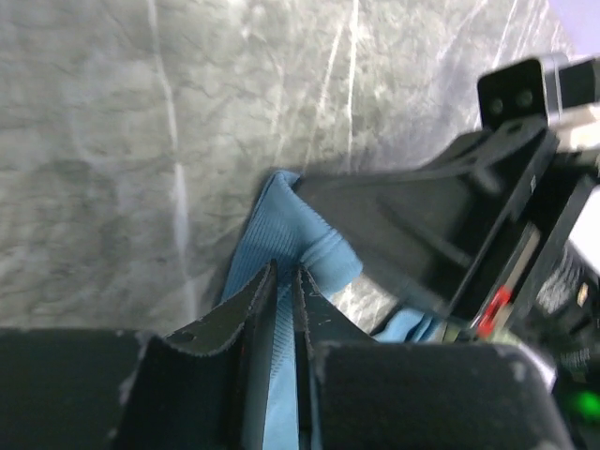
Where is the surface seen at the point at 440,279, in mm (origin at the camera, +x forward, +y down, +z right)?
(154, 22, 60)

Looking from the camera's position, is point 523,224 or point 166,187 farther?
point 523,224

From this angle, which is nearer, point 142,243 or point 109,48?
point 109,48

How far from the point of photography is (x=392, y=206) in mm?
151

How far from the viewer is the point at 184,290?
0.14 meters

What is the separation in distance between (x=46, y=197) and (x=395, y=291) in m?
0.14

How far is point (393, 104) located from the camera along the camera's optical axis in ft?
0.69

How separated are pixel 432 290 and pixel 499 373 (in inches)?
4.92

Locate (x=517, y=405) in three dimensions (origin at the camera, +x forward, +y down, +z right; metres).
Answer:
(0.030, 0.015, 0.018)

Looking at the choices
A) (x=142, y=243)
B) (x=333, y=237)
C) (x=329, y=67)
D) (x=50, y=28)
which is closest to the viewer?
(x=50, y=28)

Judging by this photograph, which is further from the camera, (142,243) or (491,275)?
(491,275)

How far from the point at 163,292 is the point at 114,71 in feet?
0.25

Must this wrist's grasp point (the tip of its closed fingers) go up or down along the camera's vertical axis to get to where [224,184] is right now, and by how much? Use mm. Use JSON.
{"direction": "up", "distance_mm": 34}

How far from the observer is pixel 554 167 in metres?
0.16

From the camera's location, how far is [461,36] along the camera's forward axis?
0.827ft

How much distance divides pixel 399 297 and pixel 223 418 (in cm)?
12.3

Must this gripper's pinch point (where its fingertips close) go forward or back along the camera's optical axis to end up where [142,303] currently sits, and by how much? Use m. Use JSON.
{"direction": "back", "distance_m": 0.020}

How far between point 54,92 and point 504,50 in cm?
35.4

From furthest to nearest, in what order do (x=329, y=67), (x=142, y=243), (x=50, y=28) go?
(x=329, y=67) > (x=142, y=243) > (x=50, y=28)

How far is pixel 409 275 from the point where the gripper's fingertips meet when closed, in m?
0.05

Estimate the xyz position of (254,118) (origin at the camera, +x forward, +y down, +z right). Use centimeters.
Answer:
(14.2, -4.2, -1.7)

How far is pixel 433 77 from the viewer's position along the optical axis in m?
0.24

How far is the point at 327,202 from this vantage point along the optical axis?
5.62 inches

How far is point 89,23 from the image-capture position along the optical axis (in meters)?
0.10

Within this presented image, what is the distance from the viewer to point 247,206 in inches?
5.98

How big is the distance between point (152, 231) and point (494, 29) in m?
0.31

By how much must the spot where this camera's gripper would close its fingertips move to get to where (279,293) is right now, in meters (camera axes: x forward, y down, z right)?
(0.007, 0.011, -0.002)
